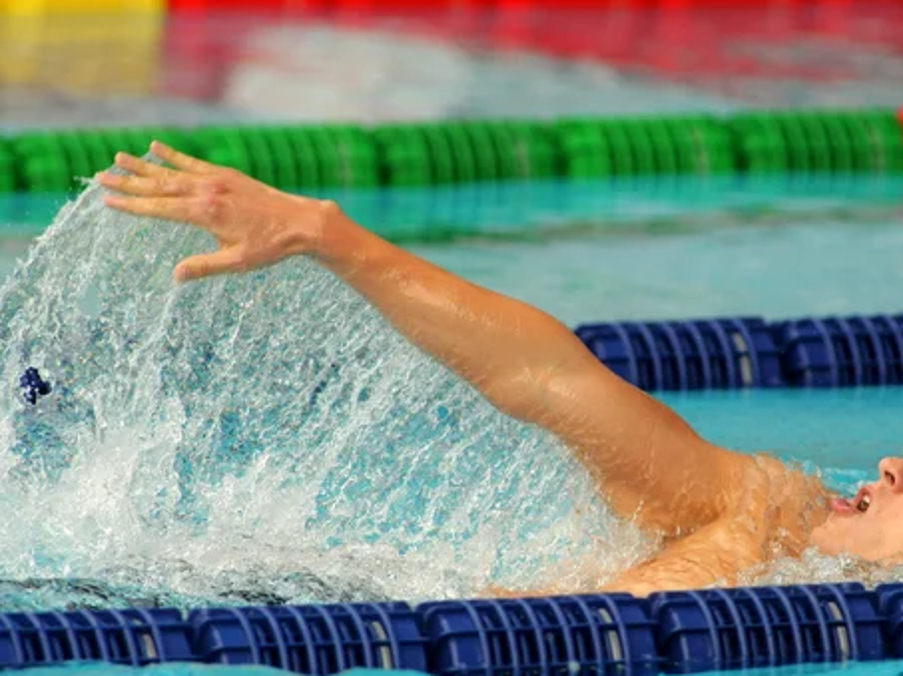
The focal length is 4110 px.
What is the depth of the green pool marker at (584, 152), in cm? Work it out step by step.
Edges: (584, 119), (584, 178)
Physical span across the line of sight ≈ 22.1 cm
Apparent span = 178 - 119 = 59 px
Depth = focal length * physical span / apparent span = 4110 * 22.1 / 59 = 1539.5 cm
